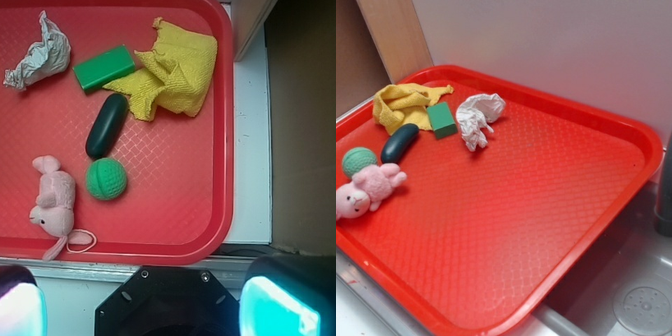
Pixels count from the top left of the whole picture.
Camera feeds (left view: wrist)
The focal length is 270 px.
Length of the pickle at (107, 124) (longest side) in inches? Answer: roughly 2.9 in
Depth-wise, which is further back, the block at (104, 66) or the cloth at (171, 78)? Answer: the block
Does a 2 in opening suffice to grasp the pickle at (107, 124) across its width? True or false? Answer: true
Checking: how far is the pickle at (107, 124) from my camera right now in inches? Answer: roughly 11.0 in
